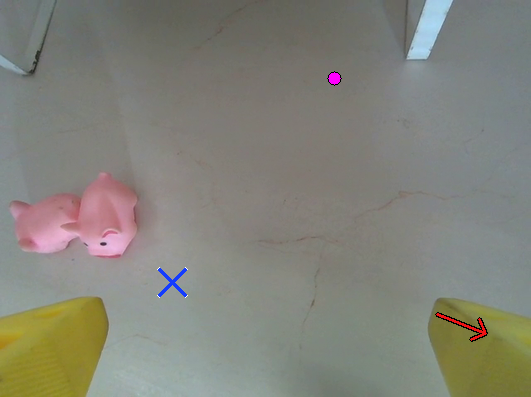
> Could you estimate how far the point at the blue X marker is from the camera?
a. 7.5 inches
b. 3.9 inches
a
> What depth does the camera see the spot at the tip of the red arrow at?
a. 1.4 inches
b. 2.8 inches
b
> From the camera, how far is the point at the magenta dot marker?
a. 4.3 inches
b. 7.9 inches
b
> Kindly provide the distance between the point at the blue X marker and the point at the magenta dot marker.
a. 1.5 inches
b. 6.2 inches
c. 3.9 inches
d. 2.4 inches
b
